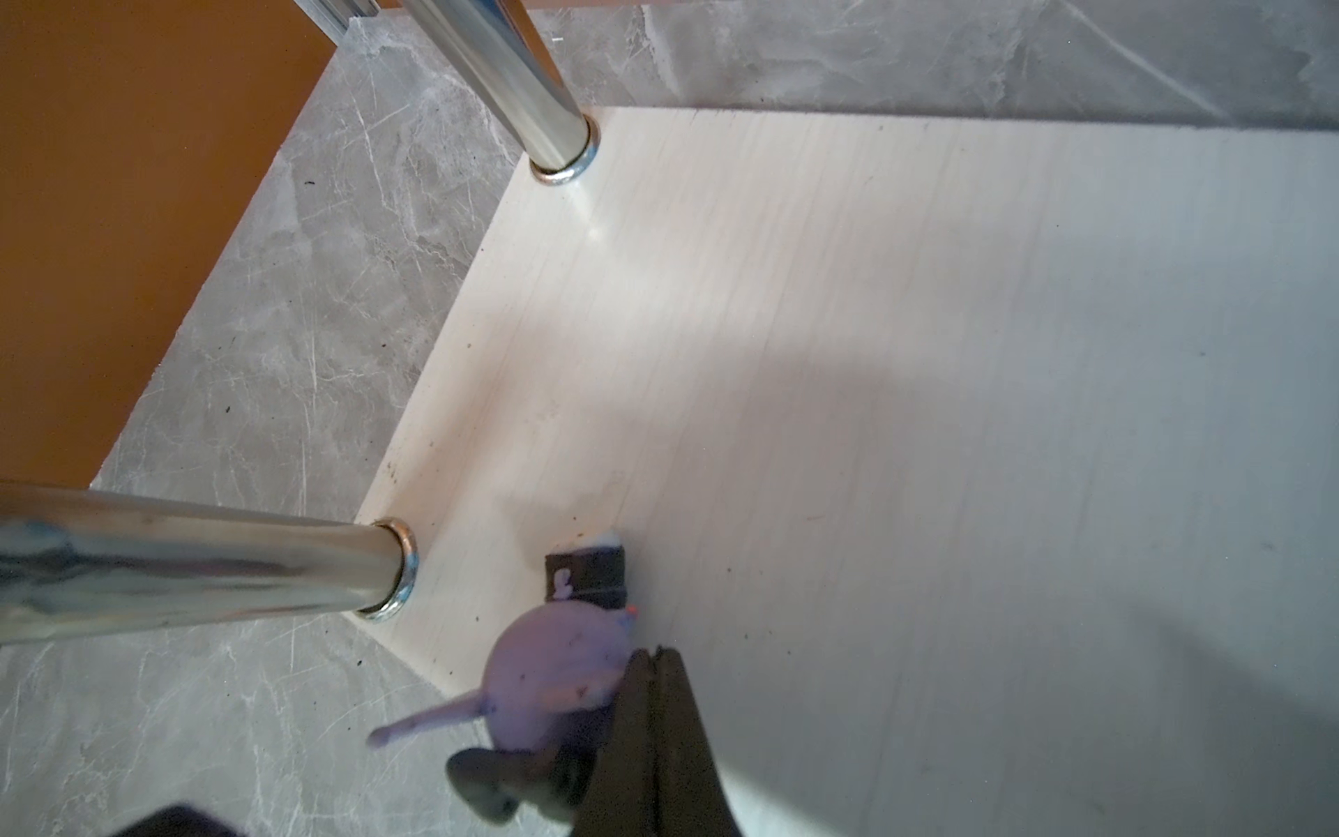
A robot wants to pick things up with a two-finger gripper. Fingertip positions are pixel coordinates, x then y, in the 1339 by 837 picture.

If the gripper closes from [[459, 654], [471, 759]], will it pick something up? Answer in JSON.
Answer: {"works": true}

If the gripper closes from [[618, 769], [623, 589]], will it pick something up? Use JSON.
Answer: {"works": false, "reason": "misses"}

